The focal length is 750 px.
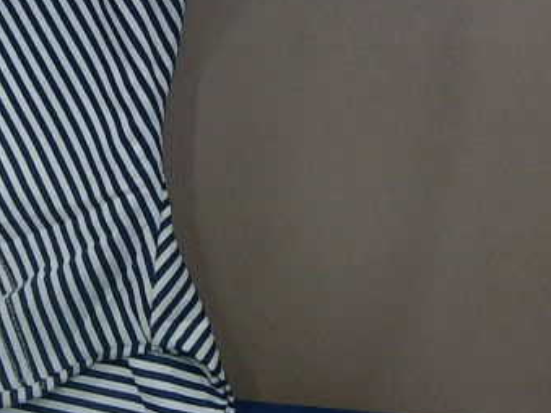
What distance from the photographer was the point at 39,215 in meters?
0.31

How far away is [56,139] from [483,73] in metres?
0.18

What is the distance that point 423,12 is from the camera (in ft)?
1.01

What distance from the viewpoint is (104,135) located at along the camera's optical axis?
30.5cm

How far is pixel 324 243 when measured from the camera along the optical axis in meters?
0.32

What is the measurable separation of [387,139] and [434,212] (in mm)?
35

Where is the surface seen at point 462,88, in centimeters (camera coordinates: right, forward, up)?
(7.5, 31.0, 4.8)

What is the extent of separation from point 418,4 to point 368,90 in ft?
0.13

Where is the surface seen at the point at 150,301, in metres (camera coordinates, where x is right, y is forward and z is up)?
(-0.051, 0.307, -0.039)

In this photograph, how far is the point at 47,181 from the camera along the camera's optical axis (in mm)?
310

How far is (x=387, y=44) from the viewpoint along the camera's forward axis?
31.0 cm

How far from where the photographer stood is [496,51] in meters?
0.31

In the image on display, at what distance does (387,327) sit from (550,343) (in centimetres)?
6.3

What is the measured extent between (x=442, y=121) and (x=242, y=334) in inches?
4.71

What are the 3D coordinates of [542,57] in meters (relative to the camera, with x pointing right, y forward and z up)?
(0.107, 0.309, 0.060)

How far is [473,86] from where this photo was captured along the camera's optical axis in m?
0.31

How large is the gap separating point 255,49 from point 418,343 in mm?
137

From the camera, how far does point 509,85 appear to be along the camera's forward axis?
310mm
